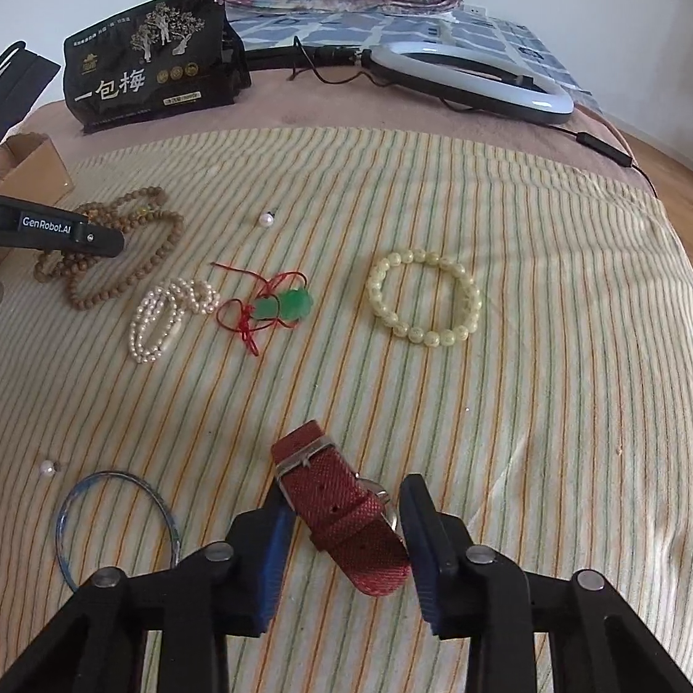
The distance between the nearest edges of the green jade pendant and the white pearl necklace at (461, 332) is 3 centimeters.
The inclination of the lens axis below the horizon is 60 degrees.
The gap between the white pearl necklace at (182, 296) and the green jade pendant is 2 centimeters.
